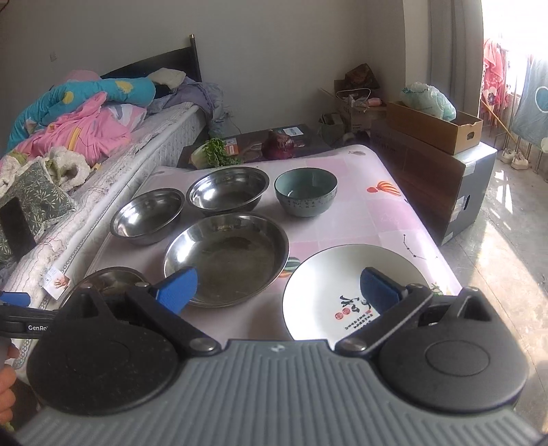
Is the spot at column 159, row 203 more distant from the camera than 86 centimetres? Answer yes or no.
No.
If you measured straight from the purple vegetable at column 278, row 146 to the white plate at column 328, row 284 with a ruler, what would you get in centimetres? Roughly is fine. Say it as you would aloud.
Fifty-two centimetres.
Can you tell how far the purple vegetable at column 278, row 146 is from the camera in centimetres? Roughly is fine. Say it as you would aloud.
Seventy-five centimetres.
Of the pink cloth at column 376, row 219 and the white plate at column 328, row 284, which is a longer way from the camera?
The pink cloth.
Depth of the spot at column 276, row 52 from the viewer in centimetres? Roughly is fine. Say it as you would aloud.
One hundred sixty-seven centimetres.
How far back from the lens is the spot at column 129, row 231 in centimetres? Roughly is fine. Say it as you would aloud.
Forty-six centimetres.
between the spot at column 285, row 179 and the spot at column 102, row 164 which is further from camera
The spot at column 102, row 164.
